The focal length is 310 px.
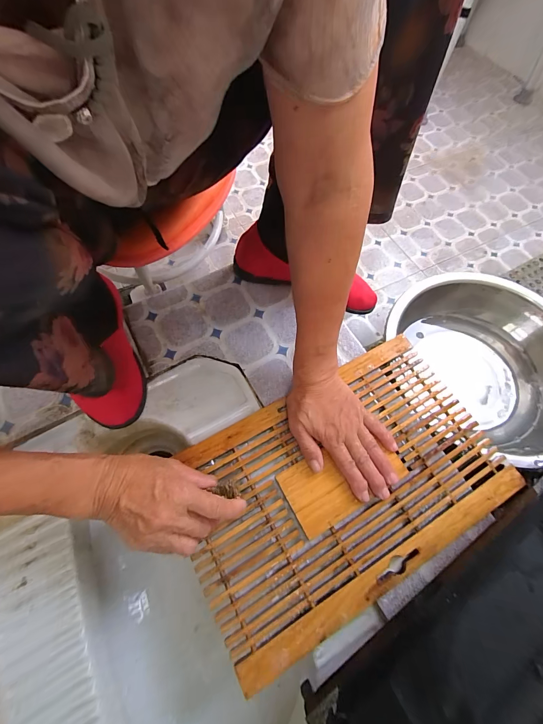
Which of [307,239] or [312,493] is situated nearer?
[307,239]

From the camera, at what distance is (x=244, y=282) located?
51.9 centimetres

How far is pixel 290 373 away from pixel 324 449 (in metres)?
0.121

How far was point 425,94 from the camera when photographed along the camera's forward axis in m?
0.291

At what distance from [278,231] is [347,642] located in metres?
0.501

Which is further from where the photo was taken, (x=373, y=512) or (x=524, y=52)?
(x=524, y=52)

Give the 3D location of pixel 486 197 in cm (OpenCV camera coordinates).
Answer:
(56.4, -43.1, 80.9)

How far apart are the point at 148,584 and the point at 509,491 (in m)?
0.479

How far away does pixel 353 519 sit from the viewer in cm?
36.6

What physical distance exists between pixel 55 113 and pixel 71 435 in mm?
370

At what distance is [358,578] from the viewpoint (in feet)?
1.110

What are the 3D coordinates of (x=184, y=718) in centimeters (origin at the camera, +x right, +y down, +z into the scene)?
(-9.7, 40.0, 34.7)

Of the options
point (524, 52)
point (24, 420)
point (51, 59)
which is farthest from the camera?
point (524, 52)

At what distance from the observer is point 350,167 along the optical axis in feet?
0.837

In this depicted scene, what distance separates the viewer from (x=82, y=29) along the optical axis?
0.138 meters

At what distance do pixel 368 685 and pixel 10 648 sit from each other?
352mm

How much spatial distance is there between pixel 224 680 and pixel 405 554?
0.270m

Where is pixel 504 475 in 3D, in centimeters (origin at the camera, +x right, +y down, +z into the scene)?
(29.2, 14.2, 38.6)

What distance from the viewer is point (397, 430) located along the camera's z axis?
16.28 inches

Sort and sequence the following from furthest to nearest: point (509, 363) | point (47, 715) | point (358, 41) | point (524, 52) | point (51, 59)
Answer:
point (524, 52) → point (509, 363) → point (47, 715) → point (358, 41) → point (51, 59)

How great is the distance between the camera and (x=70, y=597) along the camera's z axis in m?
0.335

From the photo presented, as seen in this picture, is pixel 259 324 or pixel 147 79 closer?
pixel 147 79

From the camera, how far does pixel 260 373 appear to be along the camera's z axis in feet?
1.479
